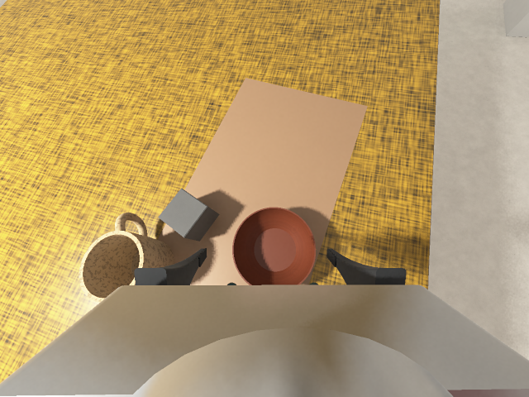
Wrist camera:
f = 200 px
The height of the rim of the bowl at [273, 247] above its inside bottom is 3.4 centimeters.
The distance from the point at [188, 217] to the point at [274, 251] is 11.7 centimeters.
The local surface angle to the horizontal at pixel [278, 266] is 2 degrees.
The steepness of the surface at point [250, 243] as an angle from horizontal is 49 degrees.
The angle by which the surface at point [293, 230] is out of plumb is 40 degrees.
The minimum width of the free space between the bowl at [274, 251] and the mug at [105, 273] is 8.9 centimeters.
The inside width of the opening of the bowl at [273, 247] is 9.4 centimeters.
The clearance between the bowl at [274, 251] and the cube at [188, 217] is 4.5 centimeters.
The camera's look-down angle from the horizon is 71 degrees.
